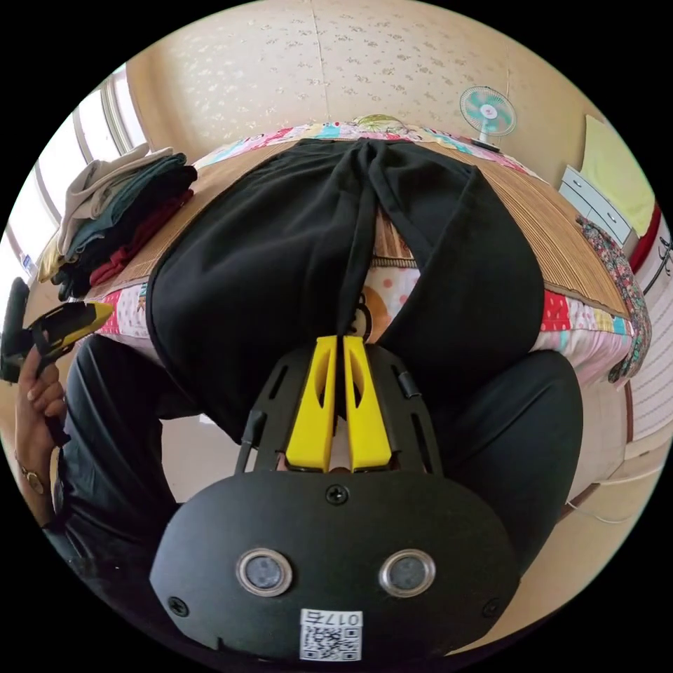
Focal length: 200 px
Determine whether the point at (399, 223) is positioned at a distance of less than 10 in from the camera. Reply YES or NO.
YES
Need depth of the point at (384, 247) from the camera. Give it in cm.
18.6 cm
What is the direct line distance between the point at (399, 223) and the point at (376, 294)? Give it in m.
0.101 m
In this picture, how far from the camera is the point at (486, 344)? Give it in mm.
156 mm
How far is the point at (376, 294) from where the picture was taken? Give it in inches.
6.6 in
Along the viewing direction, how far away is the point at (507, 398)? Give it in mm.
143 mm
